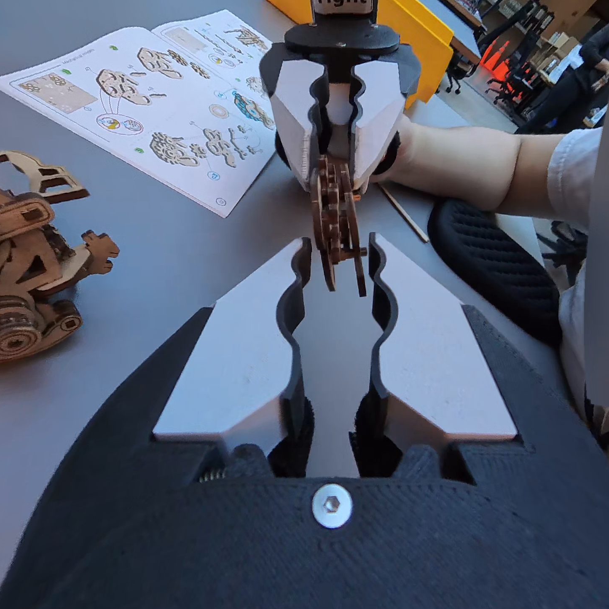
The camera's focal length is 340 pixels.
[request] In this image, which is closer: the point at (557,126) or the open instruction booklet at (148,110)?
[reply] open instruction booklet at (148,110)
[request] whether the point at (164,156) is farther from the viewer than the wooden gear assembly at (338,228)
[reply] yes
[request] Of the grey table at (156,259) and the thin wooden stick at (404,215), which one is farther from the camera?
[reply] thin wooden stick
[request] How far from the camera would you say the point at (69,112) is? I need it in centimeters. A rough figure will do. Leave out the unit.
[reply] 21
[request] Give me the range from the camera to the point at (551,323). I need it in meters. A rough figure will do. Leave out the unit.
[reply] 0.31
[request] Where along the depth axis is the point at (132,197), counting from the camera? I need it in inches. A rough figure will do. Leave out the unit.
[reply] 8
